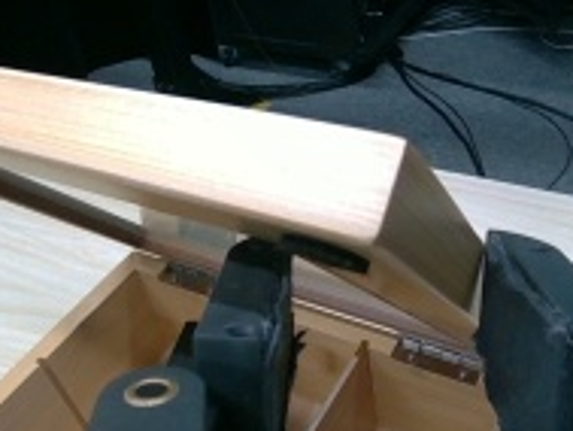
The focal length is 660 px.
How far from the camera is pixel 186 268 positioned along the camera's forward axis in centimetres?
34.8

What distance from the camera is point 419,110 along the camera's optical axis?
1.727m

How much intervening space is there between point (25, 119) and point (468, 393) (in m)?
0.230

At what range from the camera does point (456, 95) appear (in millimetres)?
1753

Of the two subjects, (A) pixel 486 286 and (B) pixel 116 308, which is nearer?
(A) pixel 486 286

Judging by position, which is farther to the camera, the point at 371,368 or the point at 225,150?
the point at 371,368

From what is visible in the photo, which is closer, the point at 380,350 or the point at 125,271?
the point at 380,350

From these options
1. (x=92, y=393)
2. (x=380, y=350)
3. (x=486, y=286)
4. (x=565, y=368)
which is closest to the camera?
(x=565, y=368)

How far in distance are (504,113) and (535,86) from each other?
0.157 m

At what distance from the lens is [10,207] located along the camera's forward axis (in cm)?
56.4

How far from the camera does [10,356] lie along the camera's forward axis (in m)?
0.431

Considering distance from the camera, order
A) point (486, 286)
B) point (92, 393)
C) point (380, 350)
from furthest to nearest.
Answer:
1. point (92, 393)
2. point (380, 350)
3. point (486, 286)

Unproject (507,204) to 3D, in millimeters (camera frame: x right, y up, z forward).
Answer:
(157, 7, 457)

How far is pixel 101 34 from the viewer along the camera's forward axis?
1893 millimetres

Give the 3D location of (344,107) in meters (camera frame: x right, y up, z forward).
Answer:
(0.160, 0.292, 1.801)

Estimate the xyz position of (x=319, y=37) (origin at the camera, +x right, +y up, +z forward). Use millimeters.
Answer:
(98, 501, 1883)

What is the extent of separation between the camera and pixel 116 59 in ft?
6.420

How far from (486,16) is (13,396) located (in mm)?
2057

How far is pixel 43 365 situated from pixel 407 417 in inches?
6.91

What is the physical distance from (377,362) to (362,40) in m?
1.681

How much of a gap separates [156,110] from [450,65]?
190.4 centimetres

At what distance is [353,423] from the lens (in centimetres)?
30.1

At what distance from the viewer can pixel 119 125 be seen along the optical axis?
0.296 feet
